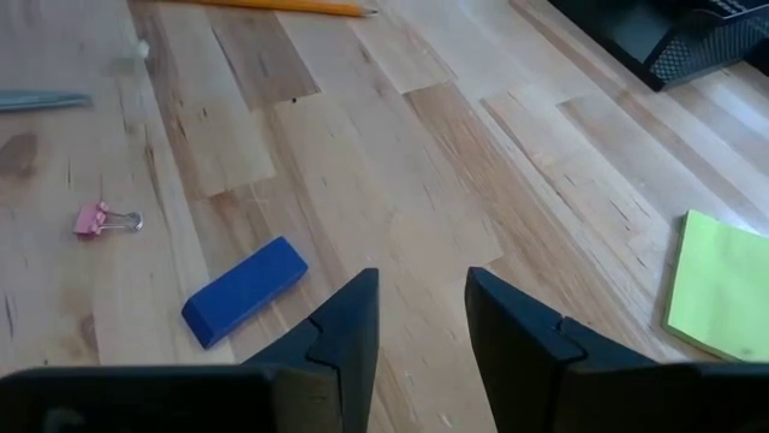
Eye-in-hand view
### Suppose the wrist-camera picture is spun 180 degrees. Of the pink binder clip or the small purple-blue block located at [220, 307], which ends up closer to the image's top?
the small purple-blue block

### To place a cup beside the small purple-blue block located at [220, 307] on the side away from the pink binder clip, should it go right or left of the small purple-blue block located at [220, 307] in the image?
right

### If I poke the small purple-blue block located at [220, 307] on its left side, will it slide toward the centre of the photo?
yes

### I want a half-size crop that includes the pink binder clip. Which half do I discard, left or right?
right

